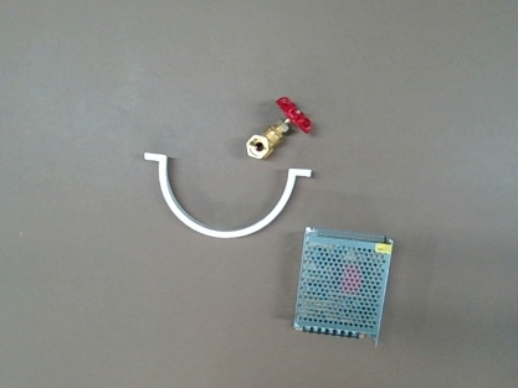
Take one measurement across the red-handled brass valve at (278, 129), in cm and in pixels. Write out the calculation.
Physical span ≈ 7.5 cm
Edge pixels: (252, 156), (299, 109)
Span in the image = √((299 − 252)² + (156 − 109)²) = 66 px
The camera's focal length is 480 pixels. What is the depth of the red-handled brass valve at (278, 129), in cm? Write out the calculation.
Distance from the camera = focal length × physical span ÷ span in the image = 480 × 7.5 ÷ 66 = 54.5 cm
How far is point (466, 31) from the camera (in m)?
0.551
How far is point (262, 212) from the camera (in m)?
0.593
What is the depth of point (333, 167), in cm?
58.1
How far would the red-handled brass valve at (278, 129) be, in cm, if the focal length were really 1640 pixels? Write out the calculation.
Distance from the camera = focal length × physical span ÷ span in the image = 1640 × 7.5 ÷ 66 = 186.4 cm
